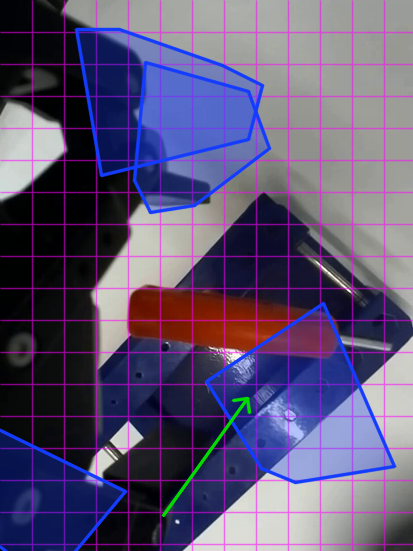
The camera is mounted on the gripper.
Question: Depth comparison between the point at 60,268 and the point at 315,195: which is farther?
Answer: point at 315,195

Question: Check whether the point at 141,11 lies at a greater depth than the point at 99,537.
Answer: yes

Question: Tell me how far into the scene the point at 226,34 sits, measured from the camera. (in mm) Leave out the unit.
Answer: 235

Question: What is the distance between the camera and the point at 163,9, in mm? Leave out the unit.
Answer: 239

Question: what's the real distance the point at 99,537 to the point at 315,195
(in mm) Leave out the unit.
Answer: 195

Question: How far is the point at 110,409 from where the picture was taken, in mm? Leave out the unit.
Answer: 208

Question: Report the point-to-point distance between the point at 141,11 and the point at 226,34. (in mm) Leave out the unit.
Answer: 53

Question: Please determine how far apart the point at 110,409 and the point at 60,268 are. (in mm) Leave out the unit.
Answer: 151

